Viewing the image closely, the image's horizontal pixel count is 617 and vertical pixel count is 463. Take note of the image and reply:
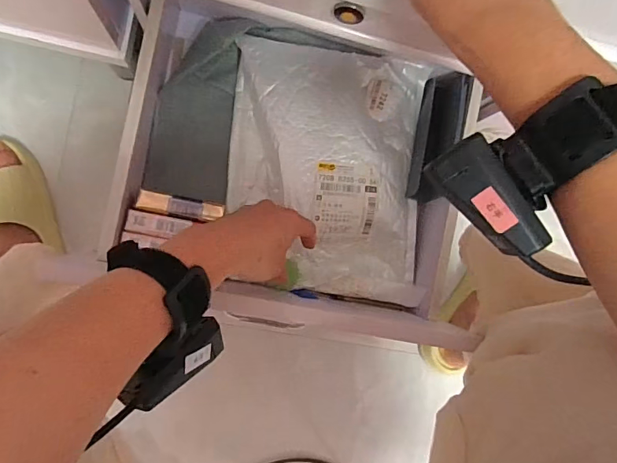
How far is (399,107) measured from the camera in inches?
20.39

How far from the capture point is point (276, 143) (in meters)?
0.477

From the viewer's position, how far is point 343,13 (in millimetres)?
344

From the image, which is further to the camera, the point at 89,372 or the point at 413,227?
the point at 413,227

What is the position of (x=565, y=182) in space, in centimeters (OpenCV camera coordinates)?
(12.5, -2.4, 21.5)

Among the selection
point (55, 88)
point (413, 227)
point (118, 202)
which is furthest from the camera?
point (55, 88)

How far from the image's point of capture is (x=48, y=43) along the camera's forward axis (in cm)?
52.0

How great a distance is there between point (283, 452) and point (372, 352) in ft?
0.654

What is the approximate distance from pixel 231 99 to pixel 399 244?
0.257 meters

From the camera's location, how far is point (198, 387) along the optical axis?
60.5 centimetres

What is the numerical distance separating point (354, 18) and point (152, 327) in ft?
0.892

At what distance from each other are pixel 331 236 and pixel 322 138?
10.9cm

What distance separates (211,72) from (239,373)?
40.5 cm

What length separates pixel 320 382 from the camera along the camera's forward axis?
2.182ft

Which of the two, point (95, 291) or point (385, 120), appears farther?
point (385, 120)

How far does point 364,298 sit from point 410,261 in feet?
0.266

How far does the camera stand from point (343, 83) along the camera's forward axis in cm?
48.1

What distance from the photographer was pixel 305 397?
0.662m

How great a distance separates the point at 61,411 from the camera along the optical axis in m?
0.179

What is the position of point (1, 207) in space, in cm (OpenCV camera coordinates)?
(-37.8, -3.0, 54.2)

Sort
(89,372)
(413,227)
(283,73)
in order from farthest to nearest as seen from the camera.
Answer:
(413,227) > (283,73) > (89,372)

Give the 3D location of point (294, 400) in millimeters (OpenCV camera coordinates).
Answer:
(-22, 252, 657)

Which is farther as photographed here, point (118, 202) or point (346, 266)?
point (346, 266)
